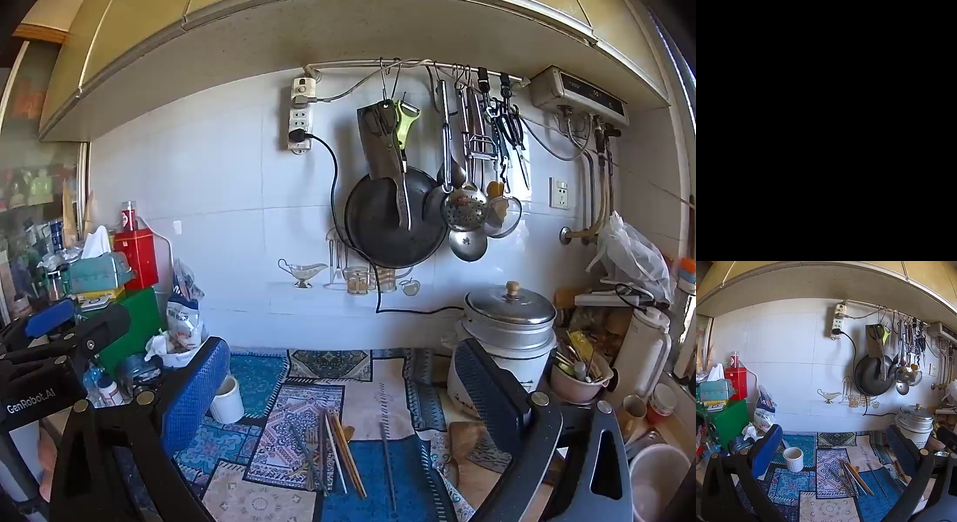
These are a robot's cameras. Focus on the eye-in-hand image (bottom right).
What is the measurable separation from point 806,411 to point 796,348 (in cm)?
36.4

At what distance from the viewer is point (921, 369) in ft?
1.874

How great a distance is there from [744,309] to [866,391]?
939 millimetres

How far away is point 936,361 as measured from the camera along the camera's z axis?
0.625 metres

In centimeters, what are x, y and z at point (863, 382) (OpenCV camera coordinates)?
(18.4, -4.8, 59.6)

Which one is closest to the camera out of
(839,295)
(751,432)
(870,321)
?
(839,295)

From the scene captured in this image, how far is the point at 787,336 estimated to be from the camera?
0.609 meters

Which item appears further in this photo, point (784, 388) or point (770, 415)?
point (784, 388)

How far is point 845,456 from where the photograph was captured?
0.602 meters

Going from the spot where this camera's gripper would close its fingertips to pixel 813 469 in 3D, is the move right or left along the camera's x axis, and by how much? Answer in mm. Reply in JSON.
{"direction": "left", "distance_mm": 74}

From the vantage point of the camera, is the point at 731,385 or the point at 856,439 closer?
the point at 731,385

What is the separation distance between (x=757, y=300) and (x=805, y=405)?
71.8 centimetres

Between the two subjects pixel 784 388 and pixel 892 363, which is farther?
pixel 784 388

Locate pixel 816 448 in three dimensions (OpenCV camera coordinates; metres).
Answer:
(-0.060, 0.331, 0.662)

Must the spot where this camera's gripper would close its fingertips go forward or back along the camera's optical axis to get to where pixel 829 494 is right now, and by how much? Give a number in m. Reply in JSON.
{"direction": "forward", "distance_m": 0.232}

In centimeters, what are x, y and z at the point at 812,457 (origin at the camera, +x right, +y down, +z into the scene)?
(-7.7, 34.8, 58.9)

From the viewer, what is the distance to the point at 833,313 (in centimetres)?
57.7

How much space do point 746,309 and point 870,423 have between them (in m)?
1.121

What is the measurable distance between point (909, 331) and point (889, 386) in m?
0.343

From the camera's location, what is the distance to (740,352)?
621 mm

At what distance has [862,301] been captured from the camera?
522 mm

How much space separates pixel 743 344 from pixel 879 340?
0.792 m

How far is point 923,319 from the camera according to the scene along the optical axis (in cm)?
48.2

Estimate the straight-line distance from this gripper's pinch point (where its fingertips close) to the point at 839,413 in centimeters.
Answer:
59.6

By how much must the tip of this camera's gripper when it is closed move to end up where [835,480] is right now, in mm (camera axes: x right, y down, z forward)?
(24, 360, 307)

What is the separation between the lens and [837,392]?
68.5cm

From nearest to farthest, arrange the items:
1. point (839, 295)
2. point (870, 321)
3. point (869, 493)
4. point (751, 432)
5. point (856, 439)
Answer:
point (869, 493), point (839, 295), point (751, 432), point (870, 321), point (856, 439)
